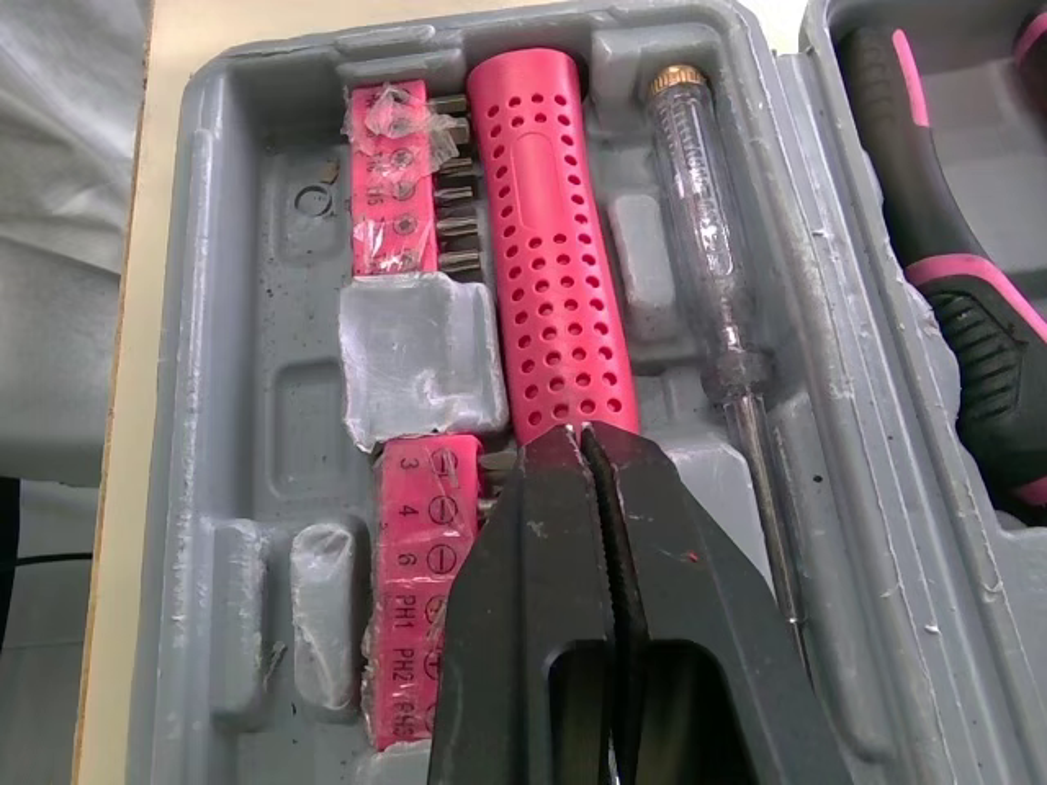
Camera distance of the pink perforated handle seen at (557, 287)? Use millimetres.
109 millimetres
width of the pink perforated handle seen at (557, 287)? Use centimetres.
2 centimetres
